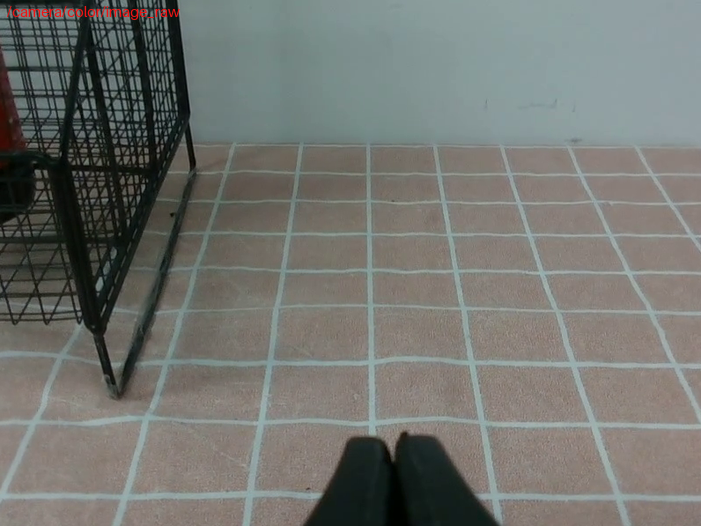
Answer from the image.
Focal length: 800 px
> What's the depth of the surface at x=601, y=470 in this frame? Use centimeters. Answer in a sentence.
The camera is 32.4 cm from the surface at x=601, y=470.
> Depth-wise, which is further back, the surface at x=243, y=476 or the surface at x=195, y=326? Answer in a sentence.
The surface at x=195, y=326 is more distant.
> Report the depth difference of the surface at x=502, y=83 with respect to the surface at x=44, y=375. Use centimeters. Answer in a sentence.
It's 18.7 cm deeper.
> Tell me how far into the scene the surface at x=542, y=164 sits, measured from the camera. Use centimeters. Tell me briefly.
Depth: 56.1 cm.
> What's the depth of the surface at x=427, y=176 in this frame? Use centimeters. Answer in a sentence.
I'd estimate 54.9 cm.
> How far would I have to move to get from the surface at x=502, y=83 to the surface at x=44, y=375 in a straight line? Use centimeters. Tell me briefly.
Around 36.0 cm, point to point.
